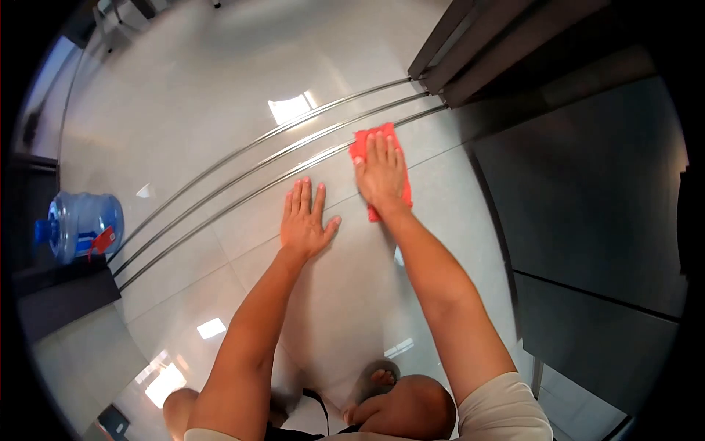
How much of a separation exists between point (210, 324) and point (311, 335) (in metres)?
0.301

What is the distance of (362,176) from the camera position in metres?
0.490

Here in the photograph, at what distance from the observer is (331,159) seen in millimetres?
507

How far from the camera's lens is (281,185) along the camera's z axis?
0.499 m

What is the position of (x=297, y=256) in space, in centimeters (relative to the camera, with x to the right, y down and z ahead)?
(-10.7, 6.8, 43.8)

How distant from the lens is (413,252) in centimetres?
36.1

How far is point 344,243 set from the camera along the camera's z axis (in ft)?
1.705

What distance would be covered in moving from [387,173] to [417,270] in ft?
0.770

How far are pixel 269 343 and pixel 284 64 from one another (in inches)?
59.23

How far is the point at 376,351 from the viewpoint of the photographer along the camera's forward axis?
1.723ft

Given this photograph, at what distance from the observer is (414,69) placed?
468 mm

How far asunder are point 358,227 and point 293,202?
0.526 feet

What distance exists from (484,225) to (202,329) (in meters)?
0.854

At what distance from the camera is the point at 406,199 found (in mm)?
514

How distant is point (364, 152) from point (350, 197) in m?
0.108

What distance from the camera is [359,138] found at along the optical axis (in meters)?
0.505

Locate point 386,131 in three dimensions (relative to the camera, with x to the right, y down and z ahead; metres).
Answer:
(0.087, -0.220, 0.511)

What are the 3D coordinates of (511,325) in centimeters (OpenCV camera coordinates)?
(54.8, 35.1, 56.8)
